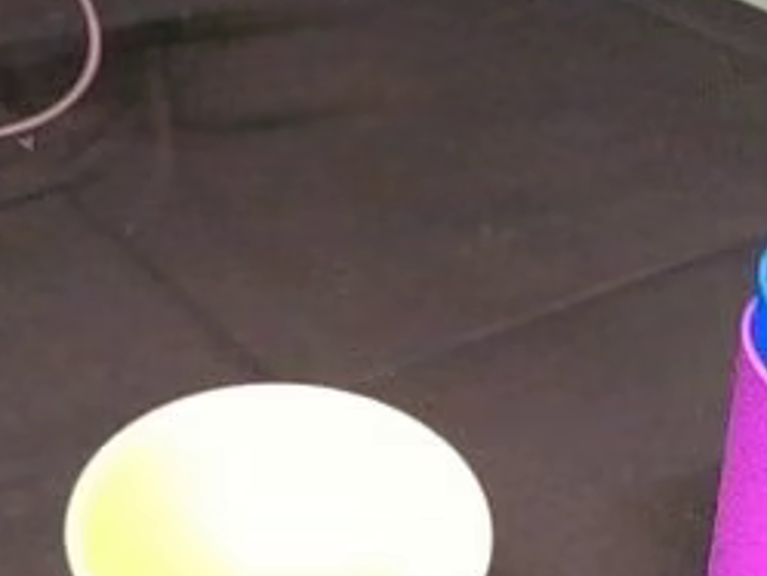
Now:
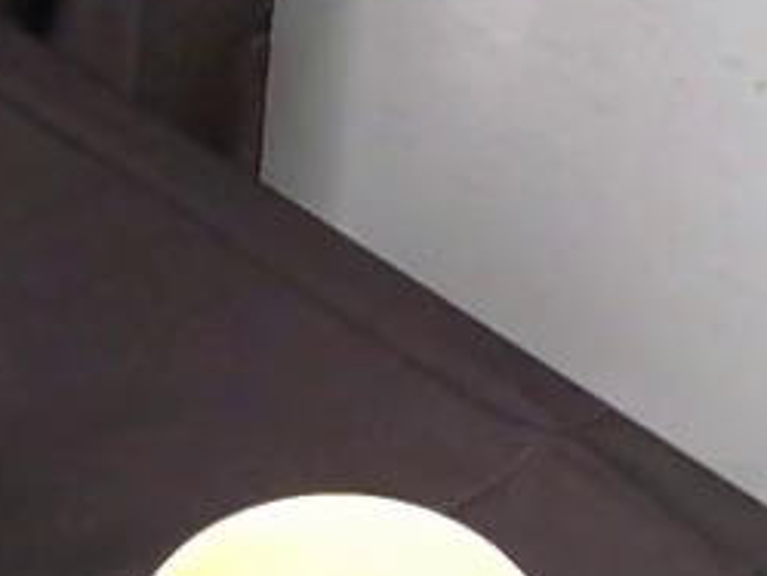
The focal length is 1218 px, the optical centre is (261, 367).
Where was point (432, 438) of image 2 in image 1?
out of view
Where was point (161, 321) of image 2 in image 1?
[552, 45]
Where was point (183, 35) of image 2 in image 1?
out of view
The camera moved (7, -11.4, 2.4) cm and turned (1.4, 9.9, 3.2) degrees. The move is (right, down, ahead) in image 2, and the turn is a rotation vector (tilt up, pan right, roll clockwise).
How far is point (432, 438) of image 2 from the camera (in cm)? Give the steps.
In image 1: out of view, so can't triangulate
Depth by eye ≈ 47.7 cm
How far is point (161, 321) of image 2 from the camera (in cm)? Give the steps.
In image 1: (552, 45)
Lens distortion: small
Without the rotation = (552, 45) rotated by (-1.4, -9.9, -3.2) degrees = (318, 75)
Parallax in y = 75 − 321 = -246 px
Pixels from centre = 75 − 367 = -292 px
Depth = (focal length × move down − pixels from centre × move ahead) / parallax = (1218 × (-11.4) − (-292) × 2.4) / (-246) = (-13885.2 − (-700.8)) / (-246) = -13184.4 / (-246) = 53.6 cm
